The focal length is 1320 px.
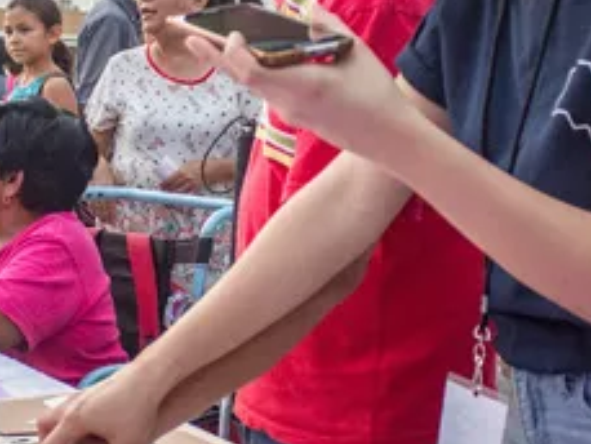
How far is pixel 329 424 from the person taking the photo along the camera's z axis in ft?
4.85

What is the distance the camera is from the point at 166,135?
3.56 m

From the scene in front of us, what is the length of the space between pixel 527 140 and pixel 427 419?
1.60 feet

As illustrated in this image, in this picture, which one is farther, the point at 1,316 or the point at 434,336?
the point at 1,316

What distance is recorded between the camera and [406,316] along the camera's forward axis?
1.47 m

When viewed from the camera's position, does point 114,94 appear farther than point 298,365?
Yes

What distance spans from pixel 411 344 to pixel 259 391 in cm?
19

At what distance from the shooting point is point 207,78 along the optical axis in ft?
11.8

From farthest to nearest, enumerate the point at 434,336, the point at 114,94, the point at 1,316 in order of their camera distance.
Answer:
the point at 114,94 → the point at 1,316 → the point at 434,336

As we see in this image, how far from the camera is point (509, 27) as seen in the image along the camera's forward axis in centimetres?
117

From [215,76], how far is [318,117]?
2.74m

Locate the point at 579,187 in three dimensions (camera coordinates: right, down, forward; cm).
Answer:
(22, -3, 105)

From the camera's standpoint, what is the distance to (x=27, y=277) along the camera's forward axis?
235cm

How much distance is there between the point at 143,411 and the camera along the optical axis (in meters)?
1.17

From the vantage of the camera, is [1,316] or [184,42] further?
[1,316]

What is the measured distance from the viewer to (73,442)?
3.76 feet

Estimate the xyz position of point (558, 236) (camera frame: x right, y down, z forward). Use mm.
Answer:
(175, 9, 913)

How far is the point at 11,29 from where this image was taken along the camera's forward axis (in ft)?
14.8

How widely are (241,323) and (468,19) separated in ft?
1.15

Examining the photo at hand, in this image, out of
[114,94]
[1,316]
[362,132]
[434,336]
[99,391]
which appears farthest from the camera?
[114,94]

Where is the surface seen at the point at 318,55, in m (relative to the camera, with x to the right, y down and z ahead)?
(0.02, -0.11, 0.90)

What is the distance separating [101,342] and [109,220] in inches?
43.6

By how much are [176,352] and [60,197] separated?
1.30 meters
